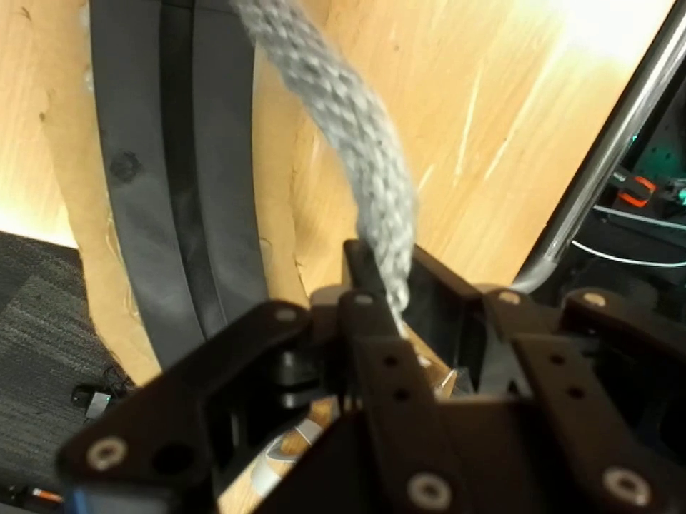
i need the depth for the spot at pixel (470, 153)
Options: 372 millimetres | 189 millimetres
372 millimetres
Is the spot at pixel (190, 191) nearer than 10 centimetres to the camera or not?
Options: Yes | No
No
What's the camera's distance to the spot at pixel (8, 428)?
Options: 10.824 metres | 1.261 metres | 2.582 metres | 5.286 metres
1.261 metres
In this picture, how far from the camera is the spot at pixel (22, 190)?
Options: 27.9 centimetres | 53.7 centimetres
27.9 centimetres
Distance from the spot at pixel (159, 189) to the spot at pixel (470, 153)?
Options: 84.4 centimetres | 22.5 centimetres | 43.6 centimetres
22.5 centimetres
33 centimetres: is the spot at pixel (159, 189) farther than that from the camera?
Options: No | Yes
No
